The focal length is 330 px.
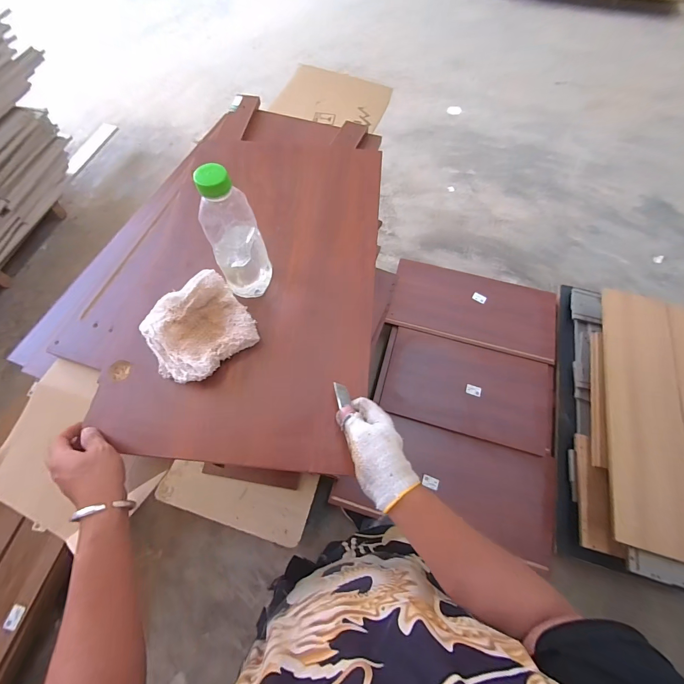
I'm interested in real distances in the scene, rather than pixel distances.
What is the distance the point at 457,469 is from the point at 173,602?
45.77 inches

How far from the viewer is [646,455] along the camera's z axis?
114.8cm

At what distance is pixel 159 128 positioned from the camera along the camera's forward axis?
7.174 ft

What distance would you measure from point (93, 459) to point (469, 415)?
130.8 cm

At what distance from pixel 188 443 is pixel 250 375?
0.127 m

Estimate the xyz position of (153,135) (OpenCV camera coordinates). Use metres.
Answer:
(-1.241, -1.361, 2.167)

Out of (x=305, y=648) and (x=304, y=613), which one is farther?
(x=304, y=613)

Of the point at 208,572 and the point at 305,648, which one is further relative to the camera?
the point at 208,572

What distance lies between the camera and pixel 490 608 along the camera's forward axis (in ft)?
1.194

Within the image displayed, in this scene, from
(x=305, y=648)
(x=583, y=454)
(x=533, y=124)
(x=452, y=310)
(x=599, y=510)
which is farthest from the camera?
(x=533, y=124)

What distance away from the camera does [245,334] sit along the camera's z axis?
515 mm

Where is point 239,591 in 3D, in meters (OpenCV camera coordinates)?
(-0.382, 0.933, 1.234)

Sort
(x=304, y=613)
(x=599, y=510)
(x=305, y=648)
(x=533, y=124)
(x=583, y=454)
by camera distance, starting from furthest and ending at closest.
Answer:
(x=533, y=124)
(x=583, y=454)
(x=599, y=510)
(x=304, y=613)
(x=305, y=648)

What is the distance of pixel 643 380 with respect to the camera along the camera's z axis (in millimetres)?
1245

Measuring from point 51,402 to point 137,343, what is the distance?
0.196 meters

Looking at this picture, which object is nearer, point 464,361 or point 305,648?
point 305,648

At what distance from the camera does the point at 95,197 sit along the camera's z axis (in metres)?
1.935

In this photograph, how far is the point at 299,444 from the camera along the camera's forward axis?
18.39 inches

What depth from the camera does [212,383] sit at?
0.503 m

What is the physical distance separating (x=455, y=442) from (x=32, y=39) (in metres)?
2.669

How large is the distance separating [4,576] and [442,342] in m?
1.727

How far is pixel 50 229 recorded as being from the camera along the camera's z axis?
1.783m

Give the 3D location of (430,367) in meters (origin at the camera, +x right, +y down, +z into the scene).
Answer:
(0.388, 0.111, 1.442)
